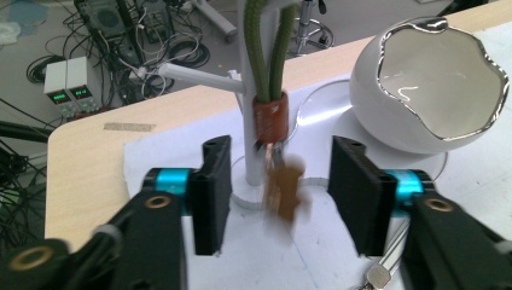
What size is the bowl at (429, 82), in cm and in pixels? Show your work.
Physical size: about 13.6 cm
Edge pixels: (370, 132), (481, 43)
Apparent size = sqrt((481 - 370)^2 + (132 - 43)^2) = 142 px
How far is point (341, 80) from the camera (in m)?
0.346
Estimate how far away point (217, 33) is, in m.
1.549
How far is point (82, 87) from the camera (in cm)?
107.8
